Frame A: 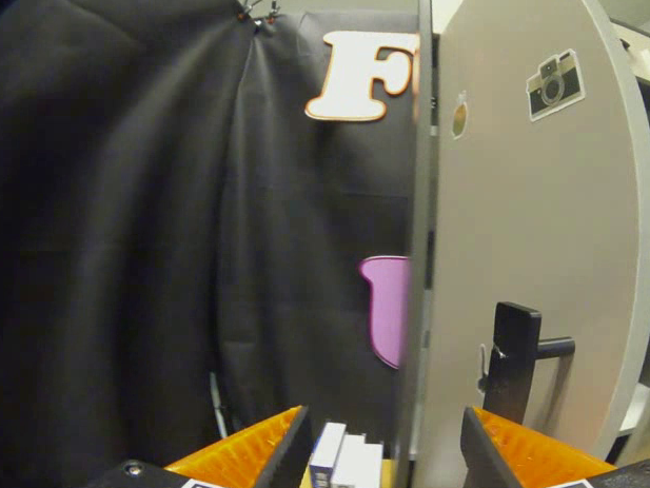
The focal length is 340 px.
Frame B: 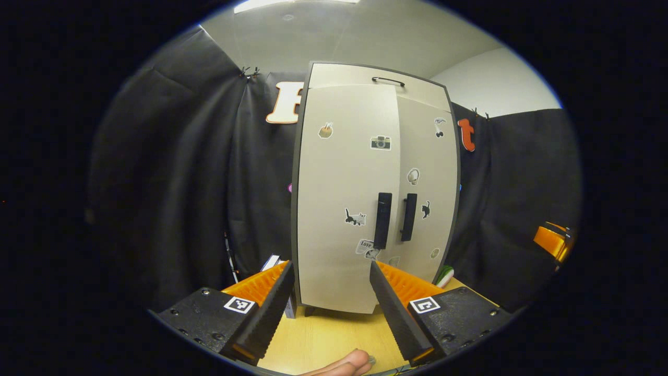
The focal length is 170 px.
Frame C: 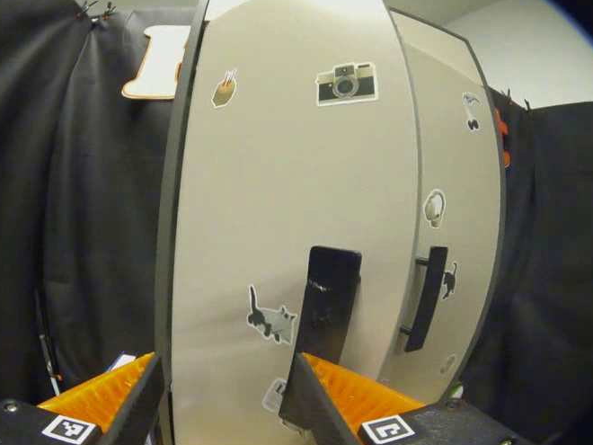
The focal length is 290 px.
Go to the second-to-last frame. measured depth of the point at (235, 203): 71 centimeters.
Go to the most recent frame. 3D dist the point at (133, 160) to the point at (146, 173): 5 centimeters.
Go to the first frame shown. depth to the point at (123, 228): 47 centimeters.
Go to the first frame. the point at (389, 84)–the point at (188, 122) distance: 43 centimeters.
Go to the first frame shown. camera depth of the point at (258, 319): 71 centimeters.
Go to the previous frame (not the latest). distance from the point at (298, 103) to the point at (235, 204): 64 centimeters.
